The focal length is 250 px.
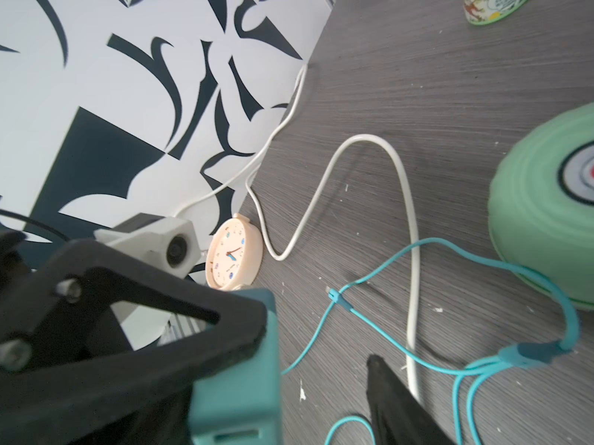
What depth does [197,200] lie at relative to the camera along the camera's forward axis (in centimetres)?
54.1

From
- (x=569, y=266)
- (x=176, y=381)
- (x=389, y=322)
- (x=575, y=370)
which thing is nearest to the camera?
(x=176, y=381)

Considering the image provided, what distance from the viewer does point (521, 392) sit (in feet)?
0.556

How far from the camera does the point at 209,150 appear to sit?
1.728 ft

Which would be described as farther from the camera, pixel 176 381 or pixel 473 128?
pixel 473 128

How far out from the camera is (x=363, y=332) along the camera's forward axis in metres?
0.260

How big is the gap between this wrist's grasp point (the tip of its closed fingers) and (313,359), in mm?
222

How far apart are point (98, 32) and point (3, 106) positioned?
0.165m

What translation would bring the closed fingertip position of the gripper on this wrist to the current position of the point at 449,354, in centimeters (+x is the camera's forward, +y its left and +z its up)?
(10.9, -12.4, -5.1)

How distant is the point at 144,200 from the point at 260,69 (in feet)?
1.125

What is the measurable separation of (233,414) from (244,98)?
0.557 meters

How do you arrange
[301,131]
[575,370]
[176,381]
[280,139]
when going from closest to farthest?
[176,381]
[575,370]
[301,131]
[280,139]

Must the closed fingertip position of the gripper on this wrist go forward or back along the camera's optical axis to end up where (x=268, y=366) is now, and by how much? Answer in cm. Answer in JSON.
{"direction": "back", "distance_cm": 1.9}

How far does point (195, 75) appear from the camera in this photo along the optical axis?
0.471 meters

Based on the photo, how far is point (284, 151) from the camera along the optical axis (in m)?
0.469

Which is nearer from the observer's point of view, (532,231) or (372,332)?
(532,231)

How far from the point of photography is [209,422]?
6.7 cm

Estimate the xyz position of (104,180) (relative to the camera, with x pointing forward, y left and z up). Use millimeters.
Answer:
(445, 342, 70)

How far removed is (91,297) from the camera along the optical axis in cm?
8.7

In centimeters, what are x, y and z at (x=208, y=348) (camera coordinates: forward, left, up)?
(7.2, 2.5, -3.4)

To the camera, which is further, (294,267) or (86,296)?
(294,267)

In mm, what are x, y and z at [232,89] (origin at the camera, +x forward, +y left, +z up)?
(513, 133, 254)

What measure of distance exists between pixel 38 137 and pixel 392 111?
51.9 centimetres

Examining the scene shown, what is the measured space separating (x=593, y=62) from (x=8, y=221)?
71.8cm

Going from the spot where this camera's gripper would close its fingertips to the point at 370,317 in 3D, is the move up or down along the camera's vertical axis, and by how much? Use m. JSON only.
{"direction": "down", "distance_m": 0.042}

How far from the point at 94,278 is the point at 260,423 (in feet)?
0.235

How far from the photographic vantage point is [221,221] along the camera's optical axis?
1.914 feet
